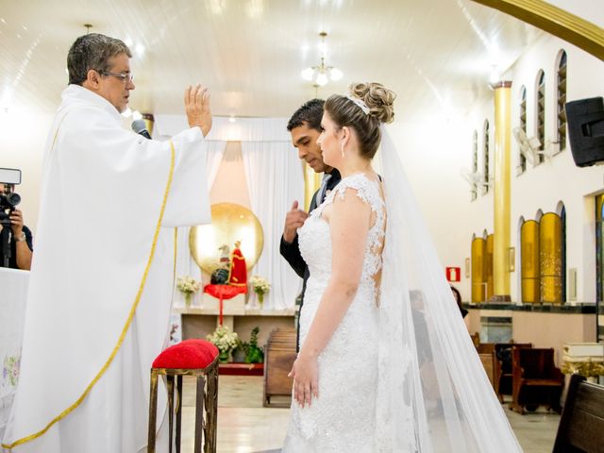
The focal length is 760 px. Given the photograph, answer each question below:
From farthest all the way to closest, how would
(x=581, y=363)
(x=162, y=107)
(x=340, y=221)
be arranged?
(x=162, y=107) > (x=581, y=363) > (x=340, y=221)

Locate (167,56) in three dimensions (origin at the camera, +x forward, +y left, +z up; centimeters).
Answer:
(1276, 226, 286)

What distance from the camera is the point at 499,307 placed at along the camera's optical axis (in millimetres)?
12344

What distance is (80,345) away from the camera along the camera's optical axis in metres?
3.06

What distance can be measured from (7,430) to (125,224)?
970mm

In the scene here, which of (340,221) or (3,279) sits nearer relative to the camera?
(340,221)

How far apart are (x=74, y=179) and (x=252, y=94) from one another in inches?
487

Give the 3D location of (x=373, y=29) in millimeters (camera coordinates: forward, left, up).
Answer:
(11383, -1067, 2947)

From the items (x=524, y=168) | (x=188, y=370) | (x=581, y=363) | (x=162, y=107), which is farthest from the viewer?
(x=162, y=107)

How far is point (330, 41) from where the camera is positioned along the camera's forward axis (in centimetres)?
1195

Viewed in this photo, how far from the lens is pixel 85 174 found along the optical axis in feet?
10.3

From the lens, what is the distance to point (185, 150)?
10.8 ft

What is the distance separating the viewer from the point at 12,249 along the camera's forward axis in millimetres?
4520

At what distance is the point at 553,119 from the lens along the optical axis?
10.8 m

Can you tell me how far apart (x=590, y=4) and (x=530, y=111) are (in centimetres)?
625

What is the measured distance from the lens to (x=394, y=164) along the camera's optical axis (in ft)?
9.95

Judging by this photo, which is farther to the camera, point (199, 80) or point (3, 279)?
point (199, 80)

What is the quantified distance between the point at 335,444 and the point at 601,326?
637cm

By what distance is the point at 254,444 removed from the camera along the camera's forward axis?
610 cm

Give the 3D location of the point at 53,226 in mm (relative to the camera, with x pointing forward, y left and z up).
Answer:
(3127, 1023, -2)

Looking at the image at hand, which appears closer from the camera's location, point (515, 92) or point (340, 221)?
point (340, 221)

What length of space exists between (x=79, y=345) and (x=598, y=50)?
4610 millimetres

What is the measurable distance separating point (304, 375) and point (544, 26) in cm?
427
